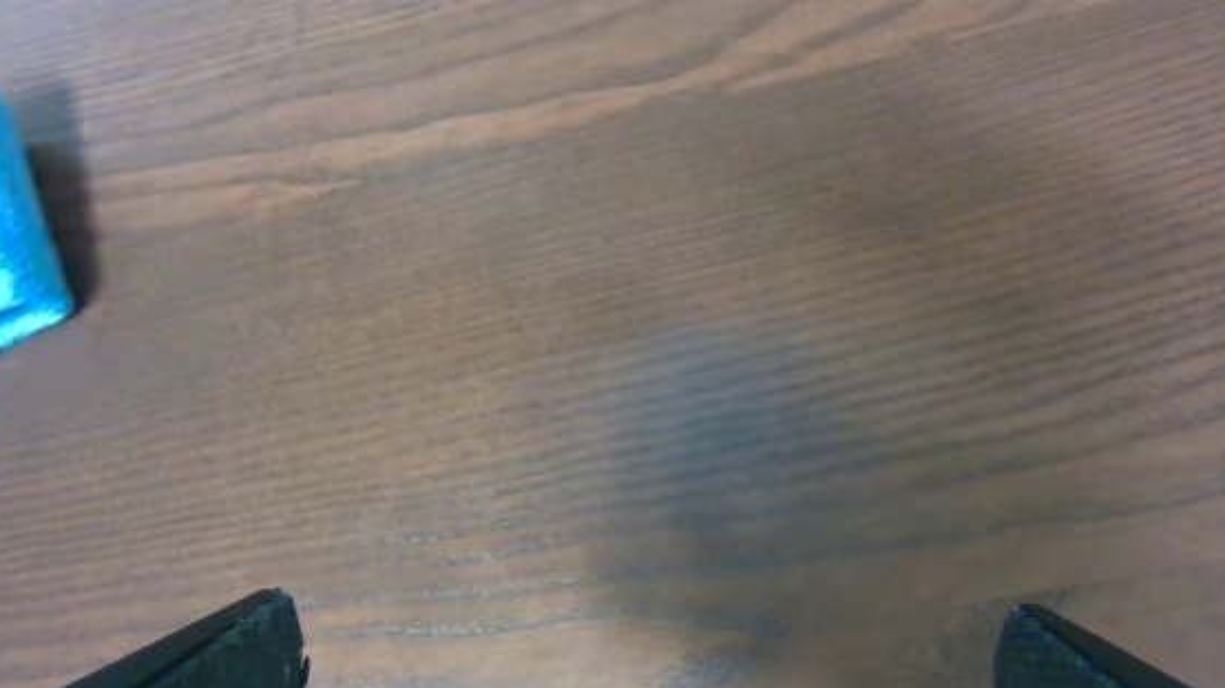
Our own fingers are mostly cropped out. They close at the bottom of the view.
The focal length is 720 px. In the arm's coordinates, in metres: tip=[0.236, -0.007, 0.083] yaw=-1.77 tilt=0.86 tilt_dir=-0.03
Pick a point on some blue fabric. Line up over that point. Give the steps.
Blue fabric: pixel (3, 284)
Spot straight below the gripper: (713, 682)
Offset right in the image ≈ -0.237 m
Offset up in the image ≈ 0.124 m
Image right, in the arm's axes = (cos(yaw), sin(yaw)) = (cos(-1.77), sin(-1.77)) = (-0.198, -0.980)
Image up, in the arm's axes = (-sin(yaw), cos(yaw)) = (0.980, -0.198)
Move = offset right · image right + offset up · image up = -0.237 · (-0.198, -0.980) + 0.124 · (0.980, -0.198) = (0.168, 0.208) m
Target = tip + move = (0.236, -0.007) + (0.168, 0.208) = (0.404, 0.201) m
Length of the move = √(0.168² + 0.208²) = 0.267 m
Lined up already (within 0.02 m)? 0.267 ≥ 0.02, so no
